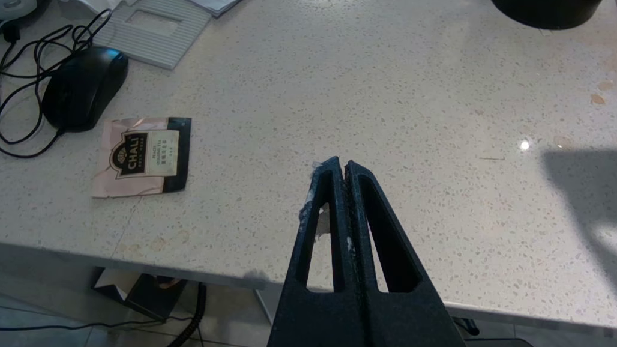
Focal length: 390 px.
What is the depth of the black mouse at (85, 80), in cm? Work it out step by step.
Physical size ≈ 10.6 cm
Opposite edges: (55, 126), (108, 48)
Size in pixels = √((108 - 55)² + (126 - 48)²) = 94 px
Distance from the camera = focal length · physical size / size in pixels = 390 · 10.6 / 94 = 44.0 cm
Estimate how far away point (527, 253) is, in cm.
34.3
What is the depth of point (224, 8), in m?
0.488
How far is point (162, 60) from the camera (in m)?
0.448
